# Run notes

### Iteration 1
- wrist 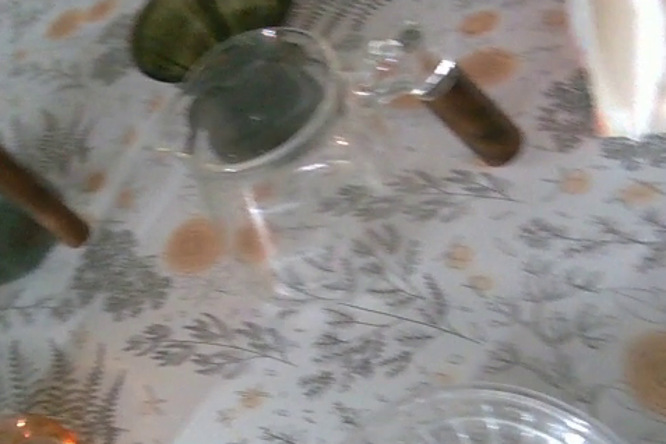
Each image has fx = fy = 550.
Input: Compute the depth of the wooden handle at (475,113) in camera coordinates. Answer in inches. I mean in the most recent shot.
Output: 9.3 inches from the camera.

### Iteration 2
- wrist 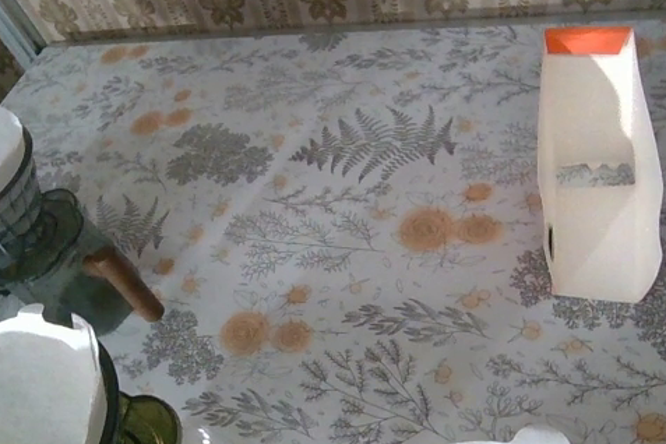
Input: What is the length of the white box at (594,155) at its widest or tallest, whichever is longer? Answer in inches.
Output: Maybe 6.9 inches.
